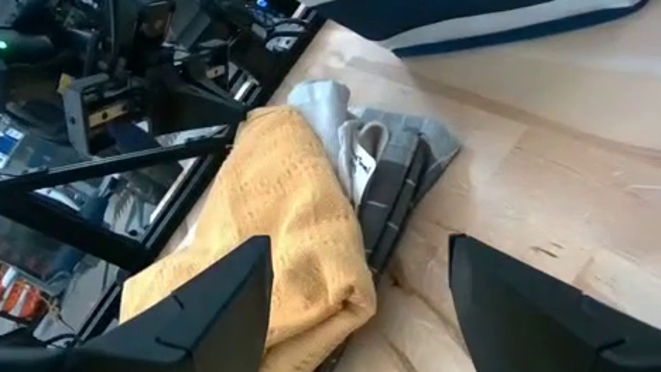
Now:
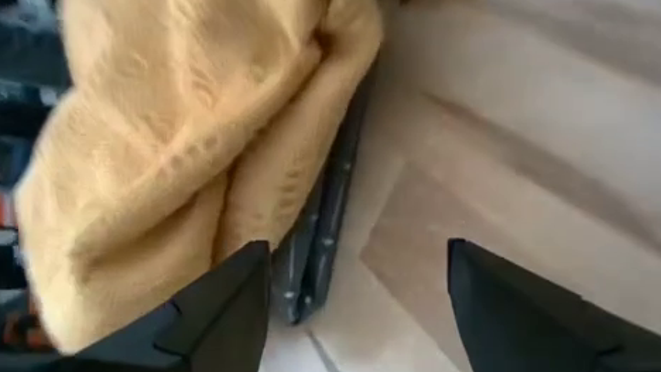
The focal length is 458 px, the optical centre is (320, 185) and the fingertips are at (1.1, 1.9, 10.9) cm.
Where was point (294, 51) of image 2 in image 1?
[329, 303]
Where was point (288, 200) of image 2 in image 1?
out of view
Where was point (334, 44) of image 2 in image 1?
[349, 306]
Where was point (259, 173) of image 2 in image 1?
[286, 353]
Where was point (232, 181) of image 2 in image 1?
[269, 351]
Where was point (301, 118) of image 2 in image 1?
[319, 334]
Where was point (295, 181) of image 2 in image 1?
[304, 366]
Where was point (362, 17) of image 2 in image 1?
[366, 303]
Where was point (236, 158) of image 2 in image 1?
[279, 342]
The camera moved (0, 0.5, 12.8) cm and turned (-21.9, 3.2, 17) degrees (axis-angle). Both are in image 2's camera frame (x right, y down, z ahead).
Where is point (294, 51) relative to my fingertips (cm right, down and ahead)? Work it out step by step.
Match in image 1: (329, 303)
Lens distortion: small
Corrected for the turn = (329, 303) rotated by (21.9, -3.2, -17) degrees = (311, 124)
Parallax in y = 124 - 51 = 73 px
Pixels from centre = 124 - 185 = -61 px
Depth = (focal length * move down - pixels from centre * move ahead) / parallax = (458 * 0.5 - (-61) * 12.8) / 73 = (229 - (-780.8)) / 73 = 1009.8 / 73 = 13.8 cm
Right of the camera = (x - centre x) * depth / focal length = (294 - 320) * 13.8 / 458 = -0.8 cm
Down from the camera = (y - centre y) * depth / focal length = (51 - 185) * 13.8 / 458 = -4.0 cm
From the fingertips = (right, down, depth) - fingertips = (-0.8, -4.0, 13.8) - (1.1, 1.9, 10.9) = (-1.9, -5.9, 2.9) cm
Between the fingers? no
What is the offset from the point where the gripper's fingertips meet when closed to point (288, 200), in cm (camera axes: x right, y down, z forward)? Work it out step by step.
Match in image 1: out of view, so can't triangulate
Depth by eye ≈ 17.2 cm
Right of the camera = (x - centre x) * depth / focal length = (288 - 320) * 17.2 / 458 = -1.2 cm
Down from the camera = (y - centre y) * depth / focal length = (200 - 185) * 17.2 / 458 = 0.6 cm
From the fingertips = (right, down, depth) - fingertips = (-1.2, 0.6, 17.2) - (1.1, 1.9, 10.9) = (-2.3, -1.3, 6.3) cm
Between the fingers? no
